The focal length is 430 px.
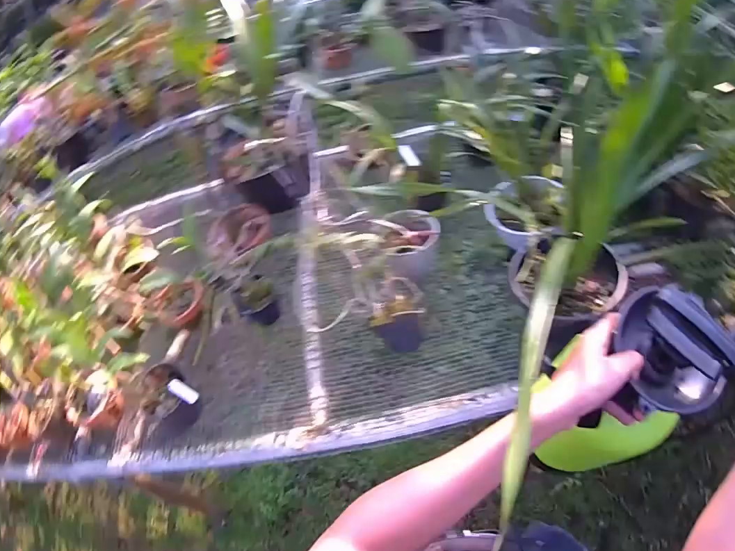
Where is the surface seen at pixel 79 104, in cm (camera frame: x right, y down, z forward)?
(-133.2, -78.6, 150.1)

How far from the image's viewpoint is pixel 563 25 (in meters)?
1.47

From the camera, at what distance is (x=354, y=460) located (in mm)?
1455

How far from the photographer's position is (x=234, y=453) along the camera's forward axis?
846 mm

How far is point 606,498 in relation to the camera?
1.11 metres

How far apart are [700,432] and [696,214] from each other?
2.500 ft

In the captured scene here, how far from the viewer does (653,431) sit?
1.335ft

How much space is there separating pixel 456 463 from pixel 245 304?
74.7cm

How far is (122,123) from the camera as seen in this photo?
1.70 meters

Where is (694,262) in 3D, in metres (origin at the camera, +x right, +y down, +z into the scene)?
(0.778, -0.048, 0.811)

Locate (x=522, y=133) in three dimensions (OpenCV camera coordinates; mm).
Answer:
(382, -369, 994)

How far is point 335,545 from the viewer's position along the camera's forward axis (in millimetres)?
340

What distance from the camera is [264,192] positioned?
111.9 centimetres

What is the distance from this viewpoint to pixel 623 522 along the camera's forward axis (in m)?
1.07
